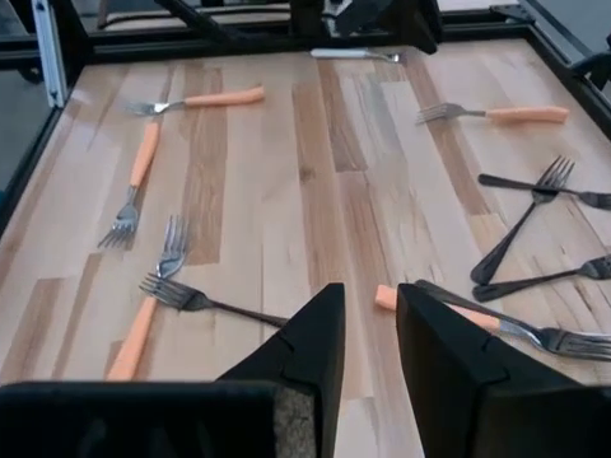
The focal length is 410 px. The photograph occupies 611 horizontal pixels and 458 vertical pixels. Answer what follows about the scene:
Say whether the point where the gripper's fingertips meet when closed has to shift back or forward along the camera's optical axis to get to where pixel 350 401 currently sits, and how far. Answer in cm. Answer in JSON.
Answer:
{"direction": "forward", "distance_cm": 21.5}

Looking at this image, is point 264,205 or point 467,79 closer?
point 264,205

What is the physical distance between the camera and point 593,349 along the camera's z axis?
0.33 meters

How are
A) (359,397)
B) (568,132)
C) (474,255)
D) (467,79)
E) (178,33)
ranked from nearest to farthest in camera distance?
(359,397) < (474,255) < (568,132) < (467,79) < (178,33)

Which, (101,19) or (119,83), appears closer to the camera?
(119,83)

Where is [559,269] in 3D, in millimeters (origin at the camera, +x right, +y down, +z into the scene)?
(250, 39, 387)

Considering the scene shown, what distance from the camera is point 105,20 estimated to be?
2.553 ft

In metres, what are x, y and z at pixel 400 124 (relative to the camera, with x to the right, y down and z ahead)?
(0.127, -0.140, 0.544)

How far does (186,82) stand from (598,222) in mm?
579

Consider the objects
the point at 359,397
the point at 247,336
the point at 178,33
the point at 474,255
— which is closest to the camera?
the point at 359,397

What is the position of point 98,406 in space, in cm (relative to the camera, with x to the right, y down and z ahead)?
(-1.7, 1.5, 3.6)

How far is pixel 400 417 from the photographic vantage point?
31.3cm

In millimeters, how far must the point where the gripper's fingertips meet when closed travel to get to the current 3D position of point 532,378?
53

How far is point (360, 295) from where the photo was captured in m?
0.38

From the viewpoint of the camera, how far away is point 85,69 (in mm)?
672

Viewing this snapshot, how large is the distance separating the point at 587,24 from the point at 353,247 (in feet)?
9.53

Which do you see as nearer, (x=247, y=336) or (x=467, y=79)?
(x=247, y=336)

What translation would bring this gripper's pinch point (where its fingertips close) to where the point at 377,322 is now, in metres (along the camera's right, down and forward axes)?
(0.047, 0.065, 0.257)

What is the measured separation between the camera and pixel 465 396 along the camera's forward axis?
68mm

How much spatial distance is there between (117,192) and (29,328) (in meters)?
0.17

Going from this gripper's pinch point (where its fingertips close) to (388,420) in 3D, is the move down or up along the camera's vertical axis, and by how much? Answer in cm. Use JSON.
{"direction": "down", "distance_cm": 12.9}

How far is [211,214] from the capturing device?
46.0 centimetres

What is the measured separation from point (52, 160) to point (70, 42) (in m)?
0.23

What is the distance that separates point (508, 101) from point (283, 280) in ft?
1.38

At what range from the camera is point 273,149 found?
0.52 meters

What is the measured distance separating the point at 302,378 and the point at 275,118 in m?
0.53

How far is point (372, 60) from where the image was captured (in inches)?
25.66
